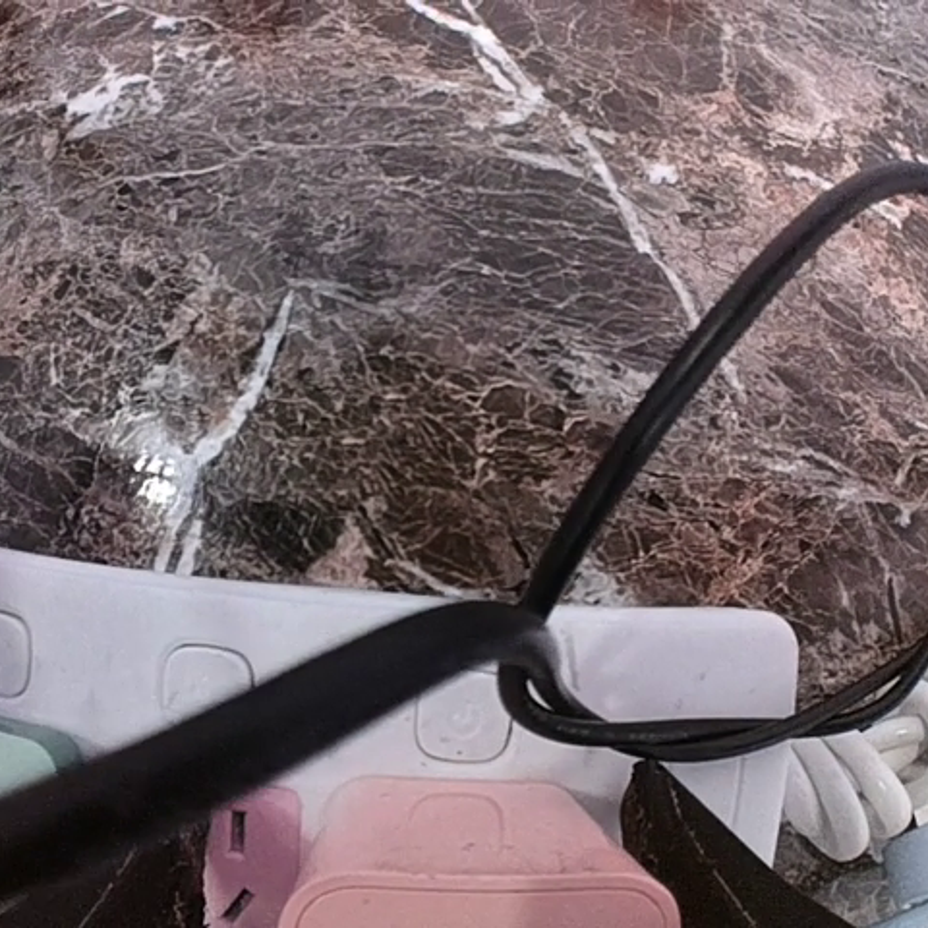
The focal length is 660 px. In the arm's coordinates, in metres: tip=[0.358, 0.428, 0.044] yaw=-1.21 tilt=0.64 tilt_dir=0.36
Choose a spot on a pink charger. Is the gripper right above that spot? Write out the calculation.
Pink charger: pixel (410, 851)
Spot straight below the gripper: (414, 801)
Gap right in the image ≈ 0.000 m
Gap up in the image ≈ 0.003 m
Image right, in the arm's axes = (cos(yaw), sin(yaw)) = (cos(-1.21), sin(-1.21)) = (0.353, -0.936)
Image up, in the arm's axes = (-sin(yaw), cos(yaw)) = (0.936, 0.353)
Move = gap right × image right + gap up × image up = 0.000 × (0.353, -0.936) + 0.003 × (0.936, 0.353) = (0.003, 0.001) m
New position = tip + move = (0.358, 0.428) + (0.003, 0.001) = (0.361, 0.429) m
Distance to move = √(0.003² + 0.001²) = 0.003 m
Lined up (within 0.02 m)? 0.003 < 0.02, so yes
